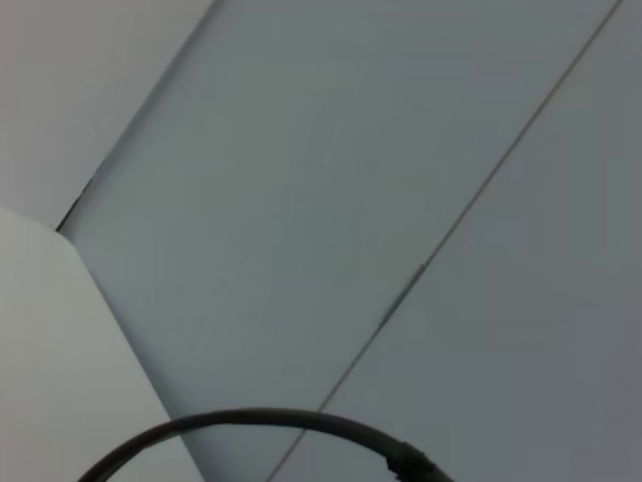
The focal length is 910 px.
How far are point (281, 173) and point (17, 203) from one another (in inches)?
11.08

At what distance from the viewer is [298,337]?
0.59m

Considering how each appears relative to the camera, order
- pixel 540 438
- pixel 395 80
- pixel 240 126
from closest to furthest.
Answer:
pixel 540 438 < pixel 395 80 < pixel 240 126

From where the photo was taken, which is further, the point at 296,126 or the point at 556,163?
the point at 296,126

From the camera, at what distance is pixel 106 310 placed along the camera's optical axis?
0.74 m

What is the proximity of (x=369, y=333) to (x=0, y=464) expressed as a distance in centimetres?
21.8

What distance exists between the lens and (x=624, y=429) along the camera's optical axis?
0.42m

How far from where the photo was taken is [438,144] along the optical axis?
0.57 metres

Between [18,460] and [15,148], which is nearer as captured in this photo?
[18,460]

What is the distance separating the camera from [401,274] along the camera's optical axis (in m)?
0.55

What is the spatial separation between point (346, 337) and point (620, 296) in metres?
0.18

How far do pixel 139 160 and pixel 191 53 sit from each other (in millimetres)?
106

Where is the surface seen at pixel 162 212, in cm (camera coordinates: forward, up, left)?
(75.3, 2.4, 13.1)

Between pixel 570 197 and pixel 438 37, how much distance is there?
17.0 cm

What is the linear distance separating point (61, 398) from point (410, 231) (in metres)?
0.24

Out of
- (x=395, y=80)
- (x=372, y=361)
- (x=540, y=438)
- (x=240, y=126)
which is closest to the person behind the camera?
(x=540, y=438)

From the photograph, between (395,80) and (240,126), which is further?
(240,126)

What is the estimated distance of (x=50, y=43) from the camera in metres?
0.75

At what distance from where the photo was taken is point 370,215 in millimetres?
586

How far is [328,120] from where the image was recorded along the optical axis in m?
0.65

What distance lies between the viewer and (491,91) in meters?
0.55

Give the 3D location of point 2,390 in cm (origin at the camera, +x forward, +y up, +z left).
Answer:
(52.3, -8.6, 18.3)

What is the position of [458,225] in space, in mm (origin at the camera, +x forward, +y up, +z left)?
(532, 9, -80)
